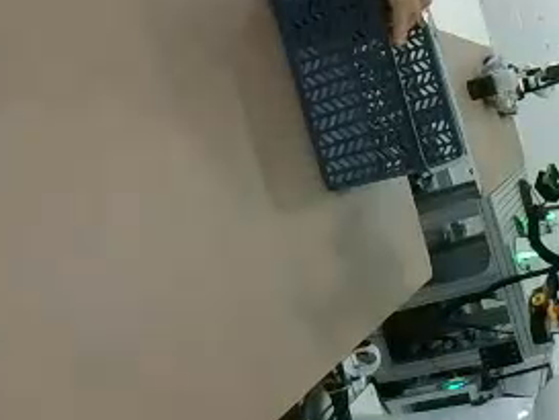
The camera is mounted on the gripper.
camera to the basket at pixel (x=353, y=107) distance pls
Roughly is fine. Answer: Looks like 0.84m.
Check: the spot at pixel (x=76, y=89) nearer than 0.39m to camera? Answer yes or no. Answer: no
Work out how far the spot at pixel (x=551, y=416) is from the camera's viewpoint. Roughly is fine. Answer: Somewhere near 0.84m.
Measure how far the spot at pixel (x=87, y=375) and the spot at pixel (x=76, y=89) are from each other. Roughly is fine. Answer: Best guess: 0.20m.
